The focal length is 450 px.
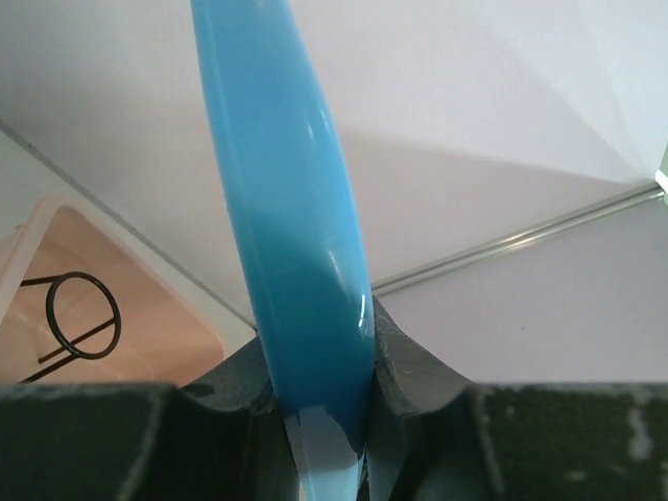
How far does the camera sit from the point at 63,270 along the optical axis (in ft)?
1.485

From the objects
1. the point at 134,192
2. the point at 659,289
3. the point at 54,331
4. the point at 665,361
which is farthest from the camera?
the point at 659,289

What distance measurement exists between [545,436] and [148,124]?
26.06 inches

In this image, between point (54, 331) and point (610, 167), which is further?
point (610, 167)

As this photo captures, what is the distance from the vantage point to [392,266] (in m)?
0.998

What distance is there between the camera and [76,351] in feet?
1.243

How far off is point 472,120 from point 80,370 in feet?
2.145

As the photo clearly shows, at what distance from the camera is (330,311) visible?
8.1 centimetres

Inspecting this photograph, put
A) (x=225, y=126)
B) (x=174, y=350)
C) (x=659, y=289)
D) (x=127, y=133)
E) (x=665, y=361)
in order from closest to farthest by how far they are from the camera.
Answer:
(x=225, y=126)
(x=174, y=350)
(x=127, y=133)
(x=665, y=361)
(x=659, y=289)

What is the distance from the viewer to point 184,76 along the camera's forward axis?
56.6 centimetres

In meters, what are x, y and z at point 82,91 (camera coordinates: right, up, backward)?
(-0.311, 0.197, -0.555)

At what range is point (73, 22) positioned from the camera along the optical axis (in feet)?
1.616

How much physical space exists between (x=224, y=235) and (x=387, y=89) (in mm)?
383

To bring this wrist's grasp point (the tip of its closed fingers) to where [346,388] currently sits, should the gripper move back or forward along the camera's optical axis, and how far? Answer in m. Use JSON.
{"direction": "back", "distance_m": 0.075}

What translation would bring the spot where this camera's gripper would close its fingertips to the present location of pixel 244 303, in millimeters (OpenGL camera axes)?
(-198, -98, -845)

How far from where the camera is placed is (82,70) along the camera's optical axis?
0.536 m

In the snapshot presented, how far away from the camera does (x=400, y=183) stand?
79.5 cm

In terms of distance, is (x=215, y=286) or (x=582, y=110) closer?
(x=582, y=110)

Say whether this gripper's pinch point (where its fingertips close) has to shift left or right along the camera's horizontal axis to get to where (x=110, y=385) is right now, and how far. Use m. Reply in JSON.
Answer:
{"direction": "left", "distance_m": 0.018}

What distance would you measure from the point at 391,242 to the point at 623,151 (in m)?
0.474

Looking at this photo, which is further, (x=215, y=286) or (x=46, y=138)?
(x=215, y=286)

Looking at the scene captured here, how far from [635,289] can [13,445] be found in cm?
103.8

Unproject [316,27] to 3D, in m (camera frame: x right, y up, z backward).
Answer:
(-0.021, 0.273, -0.548)

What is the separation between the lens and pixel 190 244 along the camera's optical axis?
2.674ft

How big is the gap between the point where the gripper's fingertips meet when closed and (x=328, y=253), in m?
0.072

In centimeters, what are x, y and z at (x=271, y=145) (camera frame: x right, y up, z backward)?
(-1.0, 1.8, -7.5)

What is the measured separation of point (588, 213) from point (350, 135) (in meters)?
0.600
